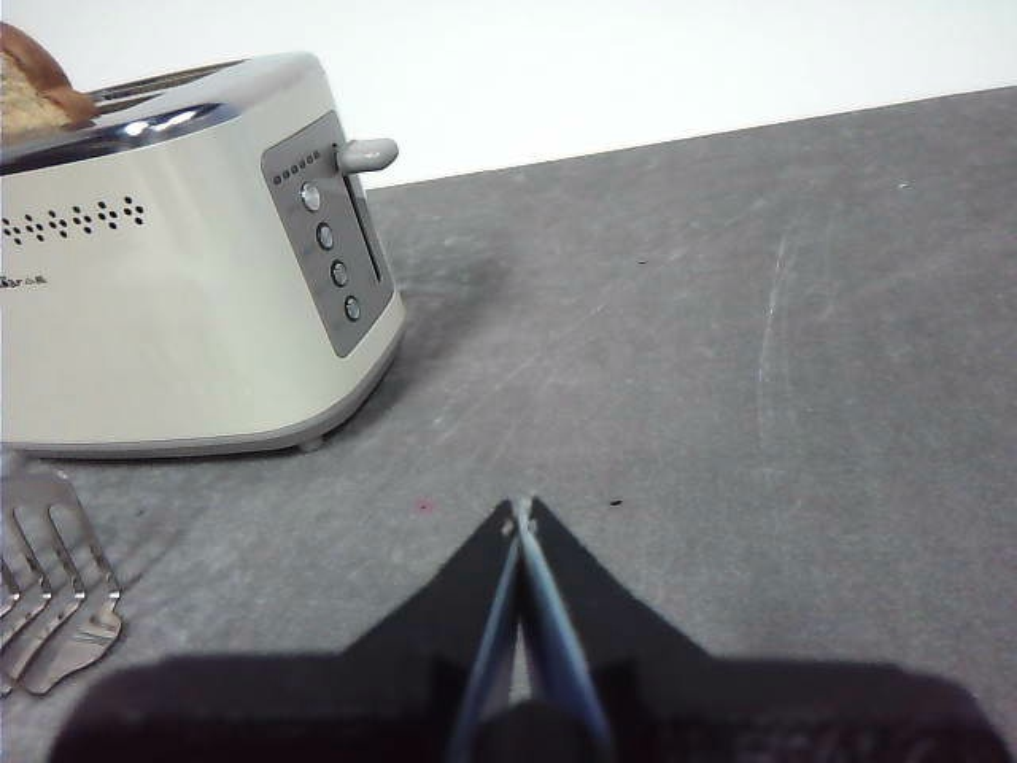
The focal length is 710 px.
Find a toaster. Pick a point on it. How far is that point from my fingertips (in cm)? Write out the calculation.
Where the fingertips would meet: at (527, 551), depth ≈ 12.3 cm
Toaster: at (174, 288), depth ≈ 32.8 cm
Ahead = object depth − fingertip depth = 32.8 − 12.3 = 20.5 cm
Right of the fingertips ≈ -15.9 cm
Down from the fingertips ≈ -7.1 cm
Distance = √(ahead² + right² + down²) = √(20.5² + (-15.9)² + (-7.1)²) = 26.9 cm
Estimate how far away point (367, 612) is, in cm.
28.9
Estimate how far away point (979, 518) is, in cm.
26.3
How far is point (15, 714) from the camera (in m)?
0.281
